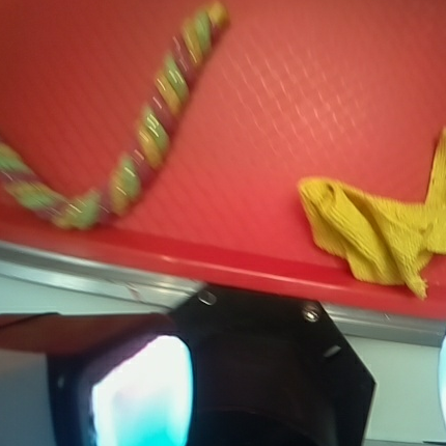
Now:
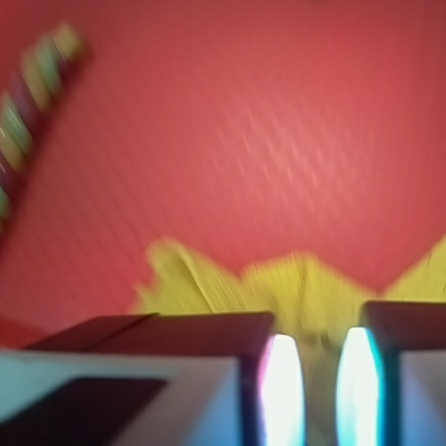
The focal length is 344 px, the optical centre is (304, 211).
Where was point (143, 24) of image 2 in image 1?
[275, 3]
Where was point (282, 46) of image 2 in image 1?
[381, 32]
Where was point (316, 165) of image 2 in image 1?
[401, 127]
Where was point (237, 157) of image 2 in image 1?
[345, 117]
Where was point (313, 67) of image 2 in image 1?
[403, 52]
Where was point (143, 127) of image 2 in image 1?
[276, 88]
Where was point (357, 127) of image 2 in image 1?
[431, 101]
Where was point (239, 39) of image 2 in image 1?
[349, 24]
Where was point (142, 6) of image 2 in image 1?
out of view
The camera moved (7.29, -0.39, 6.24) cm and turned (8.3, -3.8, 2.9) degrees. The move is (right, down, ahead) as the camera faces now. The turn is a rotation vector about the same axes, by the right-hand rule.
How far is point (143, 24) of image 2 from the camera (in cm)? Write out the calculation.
Same point in image 1: (275, 3)
Lens distortion: too large to triangulate
Depth ≈ 16.9 cm
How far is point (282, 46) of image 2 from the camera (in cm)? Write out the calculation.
Same point in image 1: (381, 32)
Lens distortion: small
Without the rotation = (381, 32) rotated by (-8.3, 3.8, -2.9) degrees = (392, 85)
Shift in x = 392 − 282 = 110 px
Pixels from centre = 392 − 304 = 88 px
Depth = (focal length × move right − pixels from centre × move ahead) ÷ shift = (344 × 7.29 − 88 × 6.24) ÷ 110 = (2507.76 − 549.12) ÷ 110 = 1958.64 ÷ 110 = 17.8 cm
